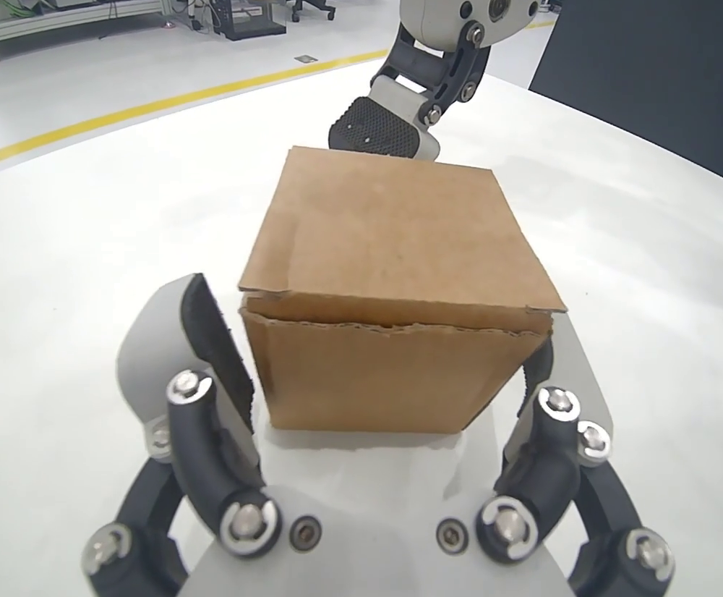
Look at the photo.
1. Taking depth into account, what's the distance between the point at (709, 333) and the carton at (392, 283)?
25.0 centimetres
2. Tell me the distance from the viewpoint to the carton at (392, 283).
8.9 centimetres
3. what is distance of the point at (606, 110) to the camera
80.9 centimetres
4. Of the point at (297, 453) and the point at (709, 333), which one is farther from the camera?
the point at (709, 333)
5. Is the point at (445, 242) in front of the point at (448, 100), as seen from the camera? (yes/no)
yes
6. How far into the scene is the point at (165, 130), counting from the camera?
28.8 centimetres
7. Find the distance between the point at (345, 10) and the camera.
314.7 centimetres
